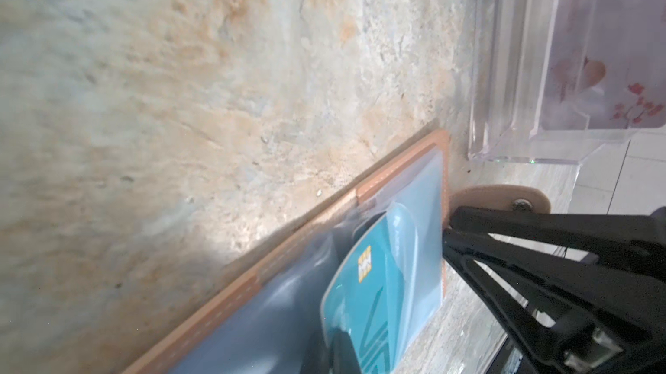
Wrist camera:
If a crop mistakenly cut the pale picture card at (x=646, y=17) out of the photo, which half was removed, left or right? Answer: Right
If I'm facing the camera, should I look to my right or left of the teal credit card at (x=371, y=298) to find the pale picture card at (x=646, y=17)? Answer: Left
